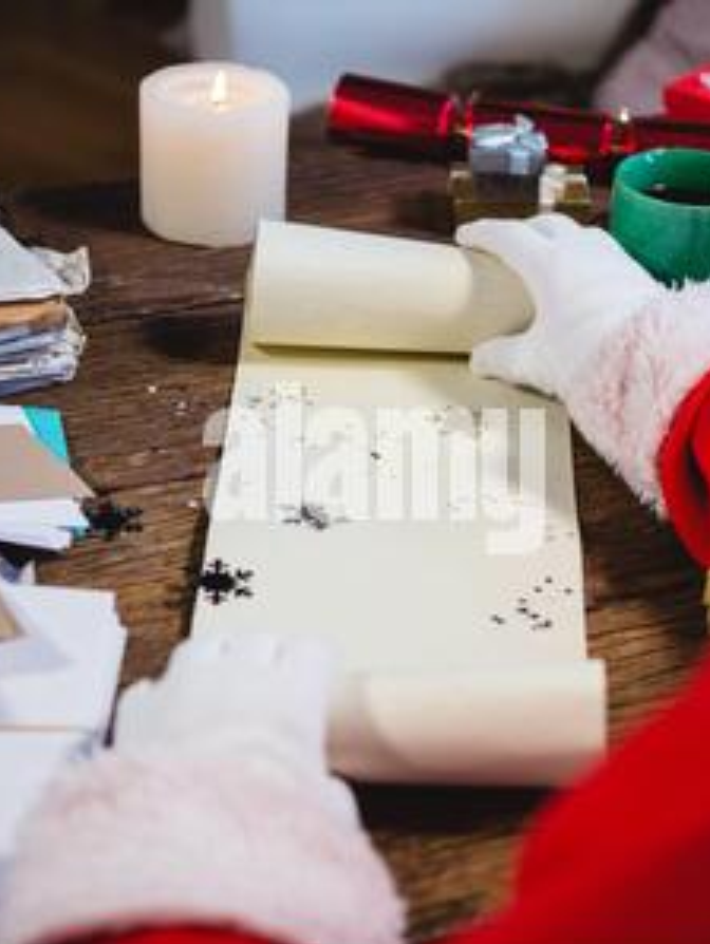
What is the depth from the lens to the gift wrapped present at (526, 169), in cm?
135.9
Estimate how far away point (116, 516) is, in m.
1.035
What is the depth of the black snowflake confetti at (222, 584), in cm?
96.9
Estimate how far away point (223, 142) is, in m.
1.337
